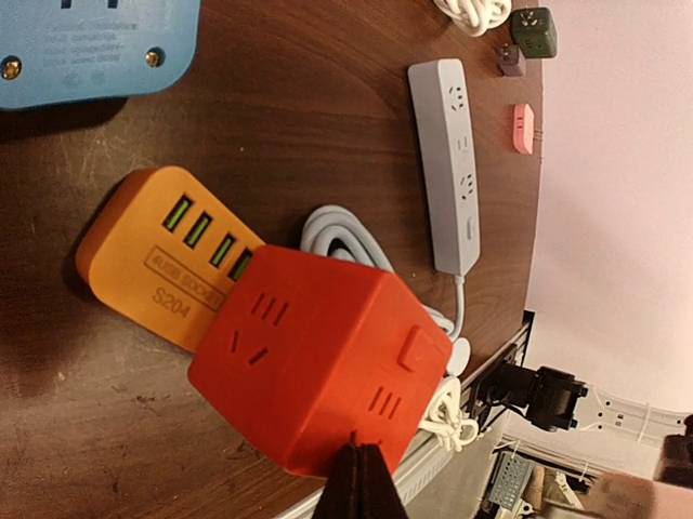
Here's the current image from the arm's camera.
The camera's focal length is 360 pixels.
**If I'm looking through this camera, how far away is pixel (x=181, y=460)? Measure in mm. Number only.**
149

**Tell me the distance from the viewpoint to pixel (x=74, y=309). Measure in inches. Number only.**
4.2

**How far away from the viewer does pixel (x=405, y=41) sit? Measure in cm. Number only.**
22.8

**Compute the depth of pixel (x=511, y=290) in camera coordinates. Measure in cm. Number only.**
53.2

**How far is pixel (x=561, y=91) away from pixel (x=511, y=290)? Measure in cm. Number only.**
41.4

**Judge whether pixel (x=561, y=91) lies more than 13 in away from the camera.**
Yep.

